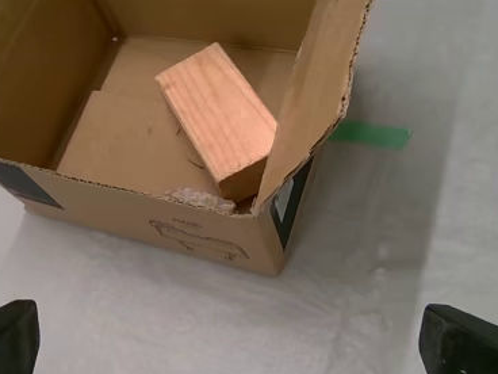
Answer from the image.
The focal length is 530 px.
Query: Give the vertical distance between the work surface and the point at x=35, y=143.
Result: Around 3.2cm.
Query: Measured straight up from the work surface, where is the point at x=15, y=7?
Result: Around 11.5cm.
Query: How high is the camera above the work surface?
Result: Around 36.2cm.
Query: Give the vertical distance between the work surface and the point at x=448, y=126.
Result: Around 0.0cm.
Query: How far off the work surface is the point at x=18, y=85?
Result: Around 7.8cm.
